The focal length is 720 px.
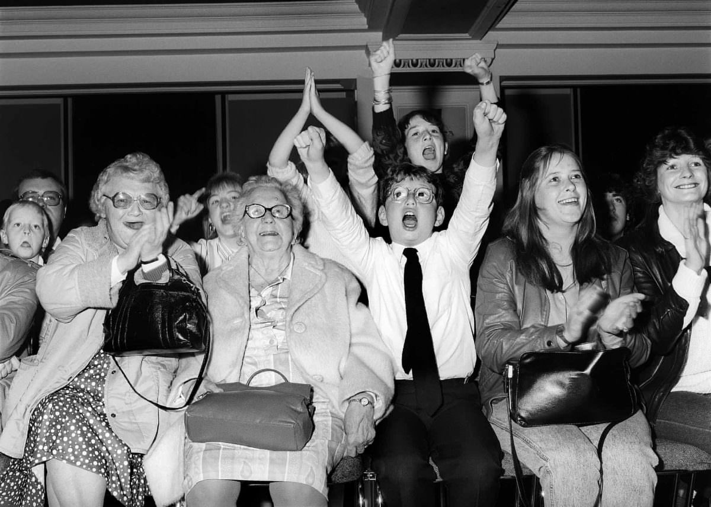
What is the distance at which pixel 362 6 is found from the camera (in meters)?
6.36

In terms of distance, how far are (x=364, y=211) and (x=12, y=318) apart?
165cm

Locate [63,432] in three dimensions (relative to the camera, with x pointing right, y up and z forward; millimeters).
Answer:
(-1069, -655, 2639)

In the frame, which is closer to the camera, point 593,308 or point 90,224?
point 593,308

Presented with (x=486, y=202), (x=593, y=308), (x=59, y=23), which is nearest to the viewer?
(x=593, y=308)

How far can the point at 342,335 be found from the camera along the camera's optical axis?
2.93 m

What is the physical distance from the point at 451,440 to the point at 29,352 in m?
1.95

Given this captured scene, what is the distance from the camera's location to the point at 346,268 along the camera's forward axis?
3.19m

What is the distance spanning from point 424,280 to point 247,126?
506 centimetres

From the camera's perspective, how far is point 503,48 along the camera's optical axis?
7.11 meters

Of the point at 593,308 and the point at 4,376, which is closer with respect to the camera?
the point at 593,308

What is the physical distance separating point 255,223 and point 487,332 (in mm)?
1052

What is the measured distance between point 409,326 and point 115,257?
1191 millimetres

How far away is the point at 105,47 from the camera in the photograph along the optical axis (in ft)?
22.1

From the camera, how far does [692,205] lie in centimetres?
317

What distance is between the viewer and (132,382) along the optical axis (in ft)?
9.20

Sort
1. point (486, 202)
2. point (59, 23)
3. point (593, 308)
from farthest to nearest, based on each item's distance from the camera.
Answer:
point (59, 23) → point (486, 202) → point (593, 308)

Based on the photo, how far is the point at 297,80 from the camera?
23.1 feet

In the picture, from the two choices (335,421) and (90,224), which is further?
(90,224)

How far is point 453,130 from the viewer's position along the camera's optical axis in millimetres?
7094

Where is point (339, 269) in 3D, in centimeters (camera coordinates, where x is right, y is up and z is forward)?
(-7, -7, 312)

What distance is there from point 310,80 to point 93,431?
185 centimetres

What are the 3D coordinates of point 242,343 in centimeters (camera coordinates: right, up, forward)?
(-45, -35, 285)
